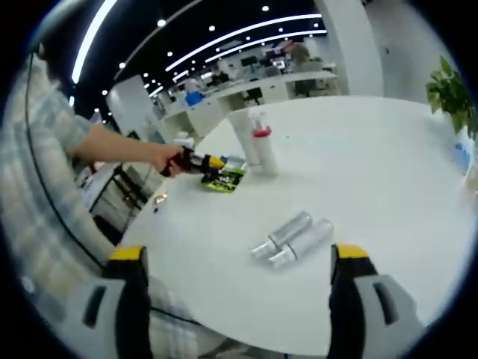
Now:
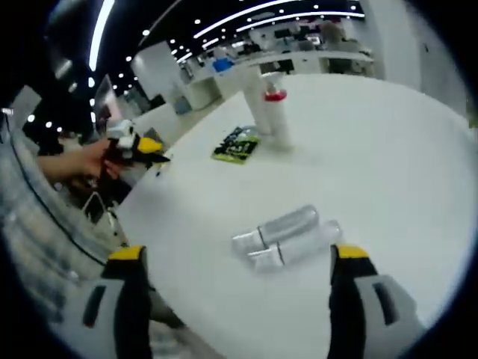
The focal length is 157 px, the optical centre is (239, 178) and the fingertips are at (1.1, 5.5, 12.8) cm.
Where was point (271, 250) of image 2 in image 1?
[285, 251]
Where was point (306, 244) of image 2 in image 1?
[309, 241]
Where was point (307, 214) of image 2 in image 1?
[303, 219]
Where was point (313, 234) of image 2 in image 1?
[312, 232]
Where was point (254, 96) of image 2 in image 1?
[244, 135]
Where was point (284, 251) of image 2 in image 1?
[296, 249]
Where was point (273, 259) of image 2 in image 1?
[289, 256]
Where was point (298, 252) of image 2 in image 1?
[304, 247]
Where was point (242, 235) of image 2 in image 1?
[259, 246]
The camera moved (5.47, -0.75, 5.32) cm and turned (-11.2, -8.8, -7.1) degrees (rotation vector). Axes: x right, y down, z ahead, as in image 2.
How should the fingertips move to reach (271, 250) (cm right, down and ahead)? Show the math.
In image 1: (285, 251)
Lens distortion: large, but it has little effect on this depth
With the camera's turn undone = (285, 251) rotated by (11.2, 8.8, 7.1) degrees = (301, 225)
Parallax in x = 301 - 271 = 30 px
Pixels from centre = 301 - 239 = 62 px
Depth = (focal length · move right - pixels from centre · move ahead) / parallax = (157 · 5.47 - 62 · 5.32) / 30 = (858.79 - 329.84) / 30 = 528.95 / 30 = 17.6 cm
Right of the camera ≈ 4.0 cm
Down from the camera ≈ 8.8 cm
From the fingertips = (right, down, depth) - fingertips = (4.0, 8.8, 17.6) - (1.1, 5.5, 12.8) = (2.9, 3.3, 4.8) cm
If I closed now, would that point be between the fingertips? no
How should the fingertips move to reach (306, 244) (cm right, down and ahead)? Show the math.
In image 1: (309, 241)
Lens distortion: too large to triangulate
Estimated depth ≈ 16.2 cm
Right of the camera ≈ 8.0 cm
Down from the camera ≈ 7.9 cm
From the fingertips = (right, down, depth) - fingertips = (8.0, 7.9, 16.2) - (1.1, 5.5, 12.8) = (6.9, 2.4, 3.4) cm
If I closed now, would that point be between the fingertips? no
